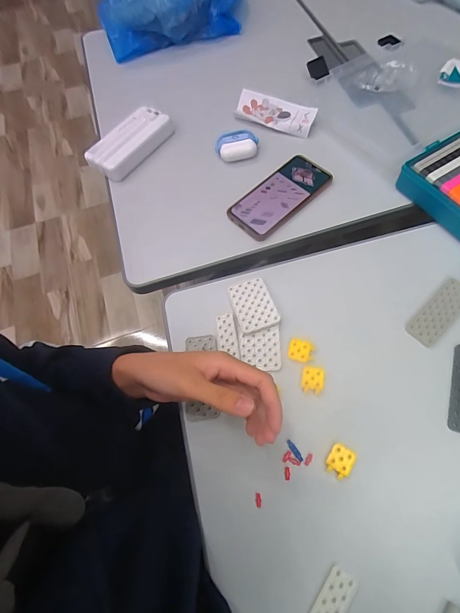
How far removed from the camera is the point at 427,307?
1.288 feet

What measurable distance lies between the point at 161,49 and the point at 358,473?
0.84 m

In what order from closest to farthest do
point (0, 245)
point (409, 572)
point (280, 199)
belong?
point (409, 572)
point (280, 199)
point (0, 245)

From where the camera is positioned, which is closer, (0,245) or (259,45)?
(259,45)

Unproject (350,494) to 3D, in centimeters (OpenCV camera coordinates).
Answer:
(12.2, 18.8, 32.0)

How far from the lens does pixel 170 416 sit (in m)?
0.38

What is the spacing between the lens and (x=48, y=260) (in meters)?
1.24

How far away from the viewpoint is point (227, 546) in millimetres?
316

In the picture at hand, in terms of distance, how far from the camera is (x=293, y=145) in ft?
1.72

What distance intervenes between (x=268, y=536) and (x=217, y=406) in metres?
0.16

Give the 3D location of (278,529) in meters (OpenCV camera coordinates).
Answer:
(0.049, 0.219, 0.318)

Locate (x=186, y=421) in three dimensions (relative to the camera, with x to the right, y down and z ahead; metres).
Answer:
(-0.047, 0.131, 0.375)

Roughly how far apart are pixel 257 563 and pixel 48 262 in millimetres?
1216

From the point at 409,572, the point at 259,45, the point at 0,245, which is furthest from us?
the point at 0,245

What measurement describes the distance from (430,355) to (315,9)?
0.83 m

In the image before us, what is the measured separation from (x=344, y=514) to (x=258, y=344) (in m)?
0.20

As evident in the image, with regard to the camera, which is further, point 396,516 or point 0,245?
point 0,245

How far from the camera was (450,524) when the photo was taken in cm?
29.9

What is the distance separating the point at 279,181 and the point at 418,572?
0.49 m

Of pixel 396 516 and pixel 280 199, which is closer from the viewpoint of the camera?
pixel 396 516

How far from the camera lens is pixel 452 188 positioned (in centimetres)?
41.5

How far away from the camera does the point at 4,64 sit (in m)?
1.75

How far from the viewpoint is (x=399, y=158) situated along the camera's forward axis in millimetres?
482
